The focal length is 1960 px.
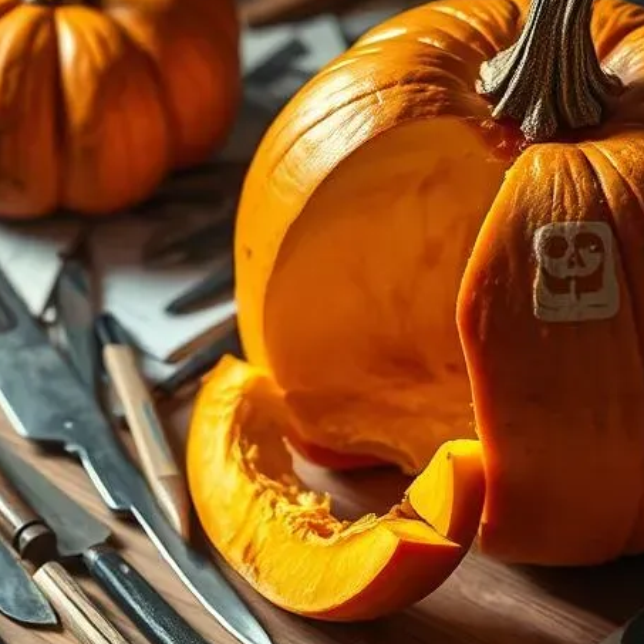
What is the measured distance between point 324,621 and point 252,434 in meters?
0.12

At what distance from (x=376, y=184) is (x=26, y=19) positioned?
335mm

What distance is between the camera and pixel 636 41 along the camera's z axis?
3.42ft

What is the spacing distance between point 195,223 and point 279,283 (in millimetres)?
276

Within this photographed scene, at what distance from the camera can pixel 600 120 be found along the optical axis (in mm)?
986

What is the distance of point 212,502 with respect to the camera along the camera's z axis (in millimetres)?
1049

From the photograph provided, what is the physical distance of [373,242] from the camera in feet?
3.44

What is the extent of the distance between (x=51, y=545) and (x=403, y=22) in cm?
34

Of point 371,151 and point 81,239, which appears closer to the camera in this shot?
point 371,151

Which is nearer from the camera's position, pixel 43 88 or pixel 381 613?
pixel 381 613

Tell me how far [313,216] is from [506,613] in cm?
23

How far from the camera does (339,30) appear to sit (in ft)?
4.95

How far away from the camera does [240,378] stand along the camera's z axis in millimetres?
1096

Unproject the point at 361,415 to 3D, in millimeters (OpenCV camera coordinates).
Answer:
(22, 52, 1096)

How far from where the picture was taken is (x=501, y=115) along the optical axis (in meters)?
0.99

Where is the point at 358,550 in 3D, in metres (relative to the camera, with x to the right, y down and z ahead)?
(0.02, 0.11, 0.98)

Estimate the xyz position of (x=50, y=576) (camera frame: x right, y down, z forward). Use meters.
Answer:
(-0.14, 0.13, 1.02)

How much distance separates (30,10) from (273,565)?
437 millimetres

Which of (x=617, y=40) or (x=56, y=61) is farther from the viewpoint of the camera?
(x=56, y=61)

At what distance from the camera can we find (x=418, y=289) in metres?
1.06

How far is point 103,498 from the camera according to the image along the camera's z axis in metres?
1.08
